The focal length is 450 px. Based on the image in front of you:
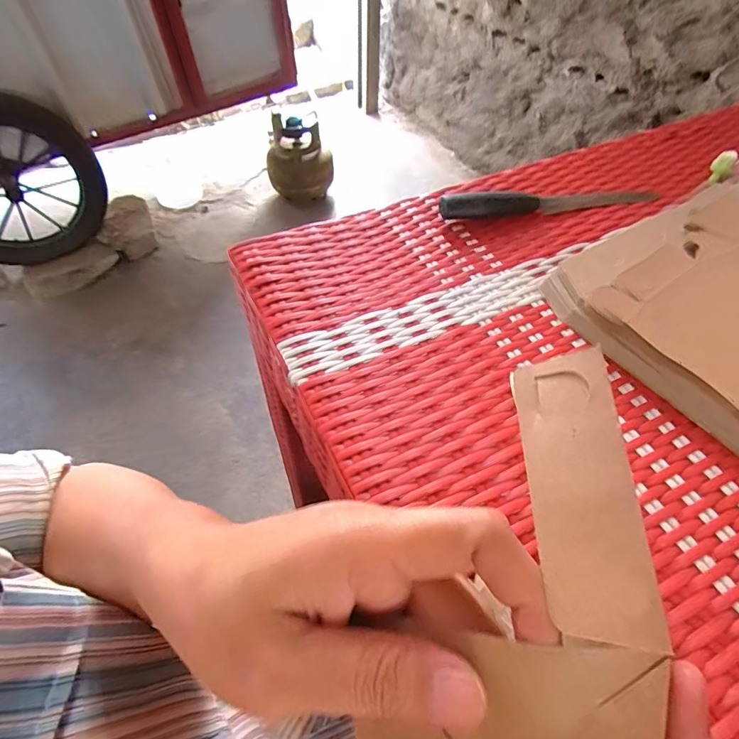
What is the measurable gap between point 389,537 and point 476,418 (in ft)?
0.716

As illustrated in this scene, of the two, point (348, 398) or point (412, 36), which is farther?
point (412, 36)

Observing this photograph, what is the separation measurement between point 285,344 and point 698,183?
519mm

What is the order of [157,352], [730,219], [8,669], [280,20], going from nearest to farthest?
[8,669] → [730,219] → [157,352] → [280,20]

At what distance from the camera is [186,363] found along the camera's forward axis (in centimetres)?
127.8

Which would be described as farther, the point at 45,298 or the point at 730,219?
the point at 45,298

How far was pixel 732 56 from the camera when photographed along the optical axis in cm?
108.0

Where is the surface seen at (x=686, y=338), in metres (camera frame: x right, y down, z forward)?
(0.239, -0.023, 0.343)

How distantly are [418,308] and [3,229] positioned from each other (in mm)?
1564

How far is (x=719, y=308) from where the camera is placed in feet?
1.192

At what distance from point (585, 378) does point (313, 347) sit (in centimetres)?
24.5

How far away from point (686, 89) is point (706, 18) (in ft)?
0.504

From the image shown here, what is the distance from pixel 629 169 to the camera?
21.68 inches

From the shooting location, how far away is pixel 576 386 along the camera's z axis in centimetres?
15.2

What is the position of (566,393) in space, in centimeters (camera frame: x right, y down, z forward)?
(6.6, 0.8, 15.3)

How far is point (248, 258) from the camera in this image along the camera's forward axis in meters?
0.428

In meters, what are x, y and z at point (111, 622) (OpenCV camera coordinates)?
(-0.125, 0.123, 0.220)

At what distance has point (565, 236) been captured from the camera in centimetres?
47.1

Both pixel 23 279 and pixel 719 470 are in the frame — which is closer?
pixel 719 470

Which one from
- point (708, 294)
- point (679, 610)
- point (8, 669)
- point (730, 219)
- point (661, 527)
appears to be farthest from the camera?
point (730, 219)

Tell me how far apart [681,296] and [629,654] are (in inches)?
13.54

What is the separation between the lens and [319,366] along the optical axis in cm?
35.4

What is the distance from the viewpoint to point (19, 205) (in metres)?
1.270
